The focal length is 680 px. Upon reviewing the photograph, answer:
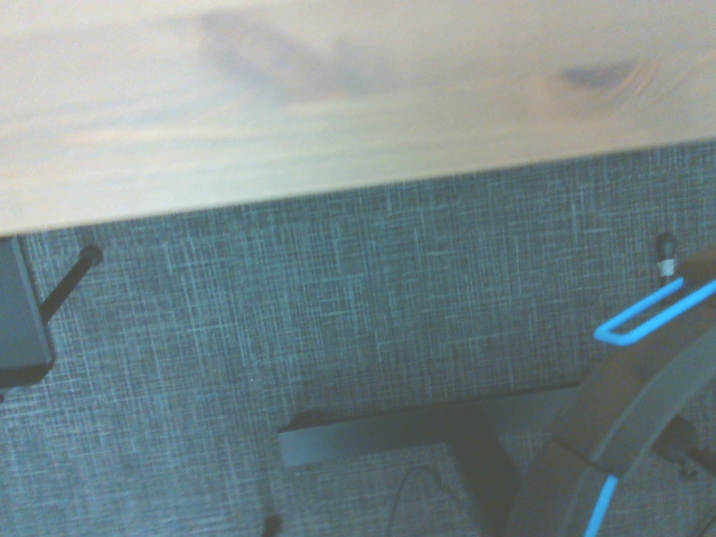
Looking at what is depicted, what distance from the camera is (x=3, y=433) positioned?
3.807 feet

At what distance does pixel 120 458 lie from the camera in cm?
118.3

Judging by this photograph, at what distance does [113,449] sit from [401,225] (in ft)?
2.056

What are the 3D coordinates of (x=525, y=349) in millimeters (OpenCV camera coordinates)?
(288, 152, 1184)

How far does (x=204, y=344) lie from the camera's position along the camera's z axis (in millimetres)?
1144

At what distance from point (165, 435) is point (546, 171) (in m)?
0.783

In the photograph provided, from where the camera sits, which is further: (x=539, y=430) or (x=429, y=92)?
(x=539, y=430)

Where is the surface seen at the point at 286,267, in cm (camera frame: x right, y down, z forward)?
(-12.0, 0.9, 112.2)

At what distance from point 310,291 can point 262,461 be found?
0.319m

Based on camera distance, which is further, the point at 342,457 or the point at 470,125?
the point at 342,457

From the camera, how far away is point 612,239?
114.8cm

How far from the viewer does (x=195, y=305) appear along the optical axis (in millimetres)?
1128

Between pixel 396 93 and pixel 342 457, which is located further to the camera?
pixel 342 457

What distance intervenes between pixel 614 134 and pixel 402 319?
862mm

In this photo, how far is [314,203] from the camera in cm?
110.2

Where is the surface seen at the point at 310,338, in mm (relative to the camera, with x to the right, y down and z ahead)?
(-83, 129, 1150)

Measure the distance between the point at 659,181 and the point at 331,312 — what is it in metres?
0.584

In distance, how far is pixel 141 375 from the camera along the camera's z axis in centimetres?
115.2

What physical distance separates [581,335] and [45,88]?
3.469 ft

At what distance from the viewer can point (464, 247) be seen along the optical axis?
1.130m

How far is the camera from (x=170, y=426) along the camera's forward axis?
1175 mm
